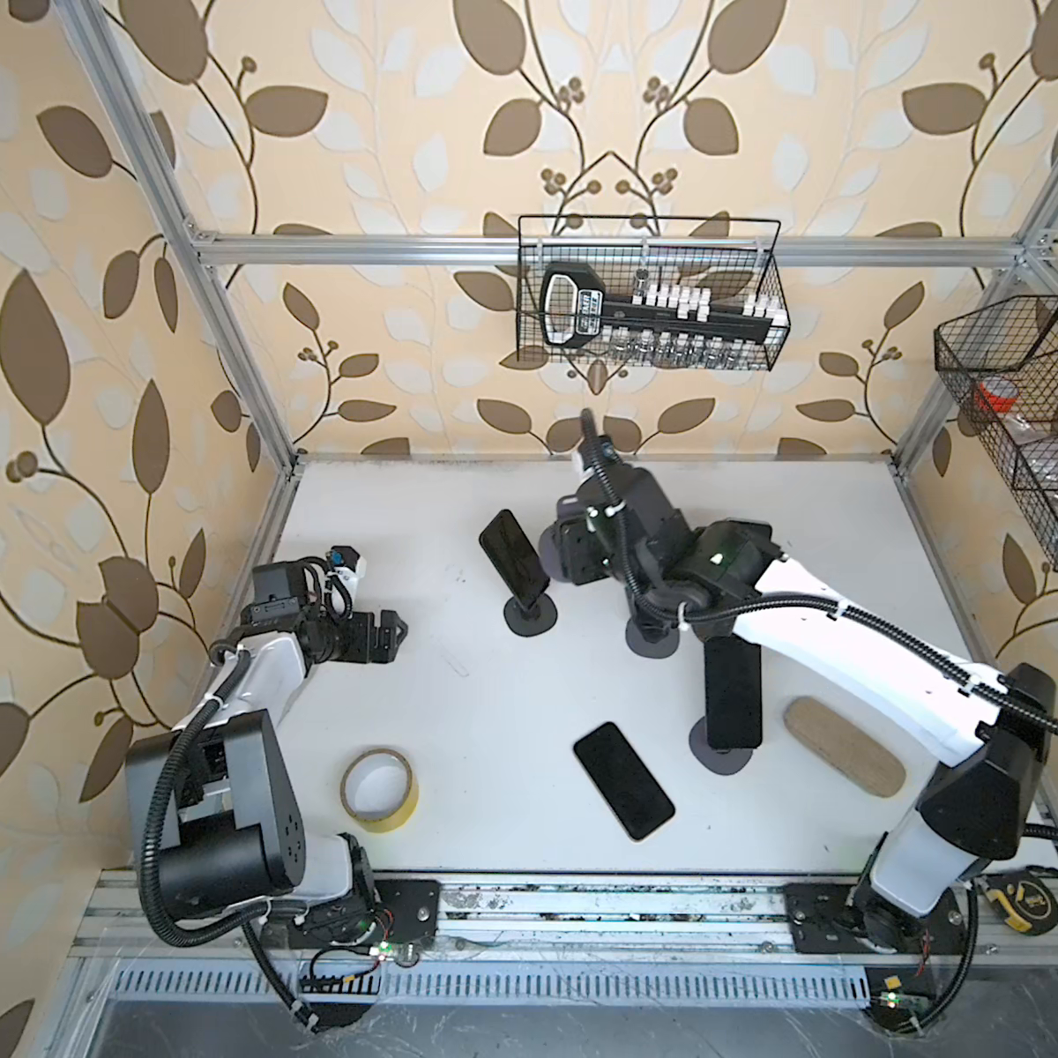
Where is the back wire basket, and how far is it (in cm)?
(678, 293), 82.5 cm
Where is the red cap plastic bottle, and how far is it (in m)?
(998, 394), 0.891 m
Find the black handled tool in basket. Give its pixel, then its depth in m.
(577, 309), 0.858 m
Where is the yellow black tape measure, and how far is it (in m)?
(1027, 905), 0.737 m
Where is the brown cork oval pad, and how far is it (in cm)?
(822, 735), 85.4 cm
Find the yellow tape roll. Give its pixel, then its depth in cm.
(383, 825), 82.6 cm
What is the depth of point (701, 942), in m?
0.744
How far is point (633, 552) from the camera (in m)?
0.545
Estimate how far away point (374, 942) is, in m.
0.732
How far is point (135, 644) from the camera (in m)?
0.857
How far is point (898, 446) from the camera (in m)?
1.238
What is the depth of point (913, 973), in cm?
72.2
